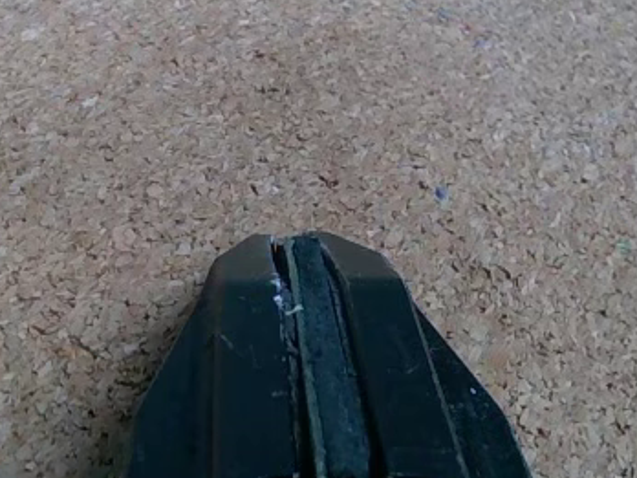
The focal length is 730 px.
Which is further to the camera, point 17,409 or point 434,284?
point 434,284

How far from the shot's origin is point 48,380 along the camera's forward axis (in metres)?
0.089

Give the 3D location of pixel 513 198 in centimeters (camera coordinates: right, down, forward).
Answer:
(3.1, -0.7, 12.2)

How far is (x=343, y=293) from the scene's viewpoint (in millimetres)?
82

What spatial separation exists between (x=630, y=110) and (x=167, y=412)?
0.359ft

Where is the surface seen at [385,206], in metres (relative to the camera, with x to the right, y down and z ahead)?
(0.010, -0.005, 0.116)

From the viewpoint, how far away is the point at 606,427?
9.9 centimetres

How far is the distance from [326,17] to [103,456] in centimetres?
9.8

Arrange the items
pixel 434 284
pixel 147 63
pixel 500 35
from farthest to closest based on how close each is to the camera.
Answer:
pixel 500 35
pixel 147 63
pixel 434 284

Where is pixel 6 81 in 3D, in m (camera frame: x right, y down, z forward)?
(-0.055, -0.028, 0.120)

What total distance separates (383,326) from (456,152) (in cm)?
5.9

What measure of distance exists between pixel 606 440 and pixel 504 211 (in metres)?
0.038

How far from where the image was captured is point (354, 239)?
0.111 m

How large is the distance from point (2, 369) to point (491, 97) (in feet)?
0.318

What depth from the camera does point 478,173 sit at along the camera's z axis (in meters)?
0.124

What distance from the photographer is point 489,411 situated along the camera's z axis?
72 mm

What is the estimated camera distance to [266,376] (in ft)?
0.224

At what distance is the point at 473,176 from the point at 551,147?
18mm

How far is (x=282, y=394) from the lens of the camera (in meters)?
0.066

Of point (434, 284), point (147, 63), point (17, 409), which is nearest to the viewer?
point (17, 409)

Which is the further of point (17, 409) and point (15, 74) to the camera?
point (15, 74)

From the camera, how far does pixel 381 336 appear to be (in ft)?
0.244
